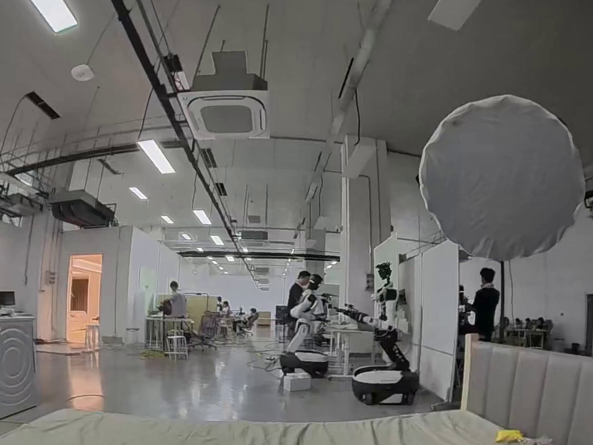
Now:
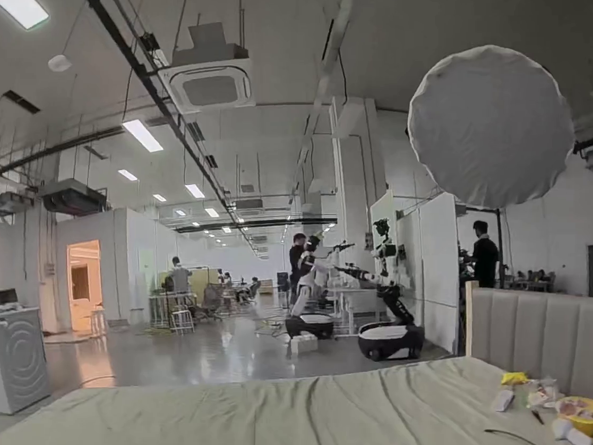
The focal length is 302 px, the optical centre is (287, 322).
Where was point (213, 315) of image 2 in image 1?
[208, 342]
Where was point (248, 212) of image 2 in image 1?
[253, 243]
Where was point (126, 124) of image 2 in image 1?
[141, 143]
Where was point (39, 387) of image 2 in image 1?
[25, 397]
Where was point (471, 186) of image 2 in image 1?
[478, 237]
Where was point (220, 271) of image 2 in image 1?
[219, 299]
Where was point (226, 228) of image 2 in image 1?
[230, 256]
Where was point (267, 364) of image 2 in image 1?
[259, 399]
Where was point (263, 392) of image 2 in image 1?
[251, 435]
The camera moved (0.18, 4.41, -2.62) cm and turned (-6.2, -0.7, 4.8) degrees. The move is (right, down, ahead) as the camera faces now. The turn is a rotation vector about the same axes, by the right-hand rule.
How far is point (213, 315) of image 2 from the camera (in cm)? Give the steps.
Match in image 1: (208, 342)
Lens distortion: small
With the camera's turn undone = (208, 342) rotated by (6.2, 0.7, -4.8) degrees = (213, 316)
Shift in y = 316 - 315 = 1 px, too small to triangulate
Depth ≈ 676.5 cm
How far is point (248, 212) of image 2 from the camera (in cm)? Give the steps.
Match in image 1: (253, 243)
Lens distortion: small
With the camera's turn undone = (253, 243) rotated by (6.2, 0.7, -4.8) degrees = (248, 210)
Shift in y = 210 - 212 = -2 px, too small to triangulate
Depth ≈ 805.9 cm
